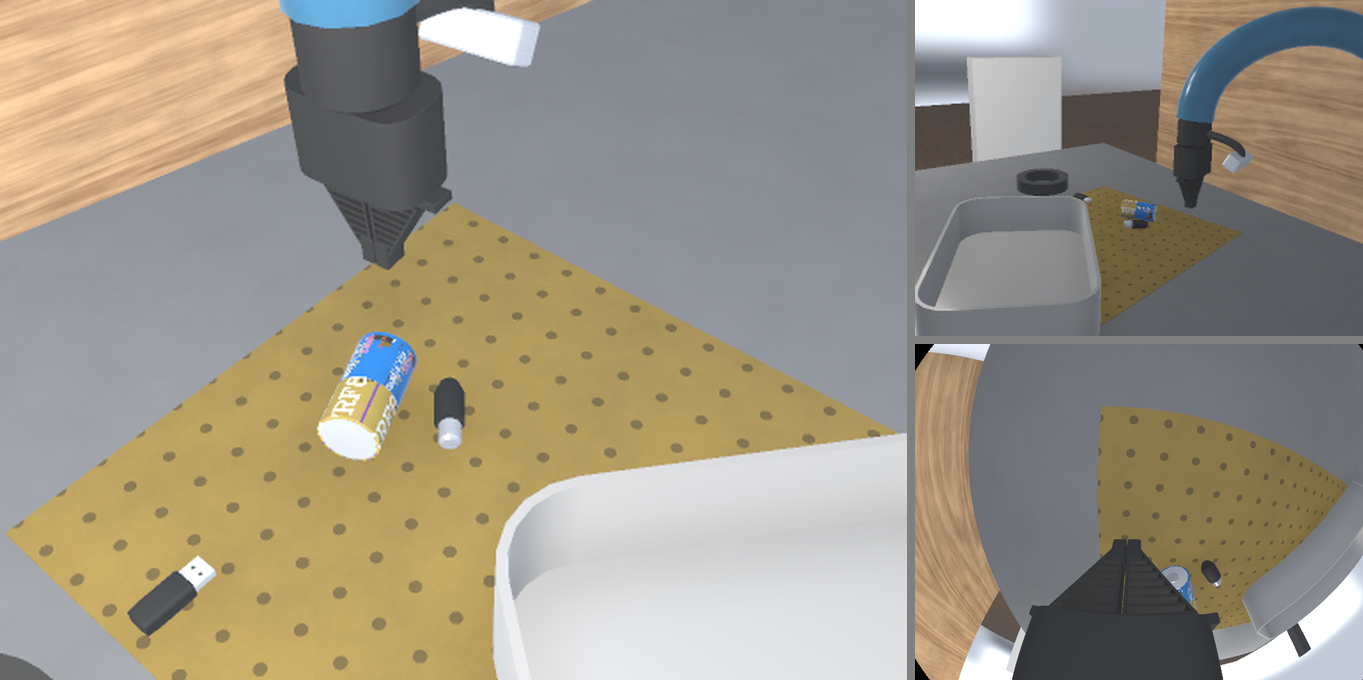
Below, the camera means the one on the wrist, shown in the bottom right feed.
Operator: Determine whether the plug near <1211, 573> is located at a distance greater than 0.3 metres from the camera.
Robot: no
Operator: Tell me the distance from the viewpoint to the bin near <1314, 564>.
Robot: 0.126 metres
Operator: Please report the distance between the lens and the battery near <1181, 582>.
Robot: 0.143 metres
Operator: What's the camera depth reading for the spot at <980, 574>?
Robot: 0.348 metres
Operator: What distance is there between the battery near <1181, 582> and the bin near <1314, 564>?
Robot: 0.188 metres
Operator: Give me the direct distance from the plug near <1211, 573> to the spot at <1073, 412>.
Robot: 0.185 metres
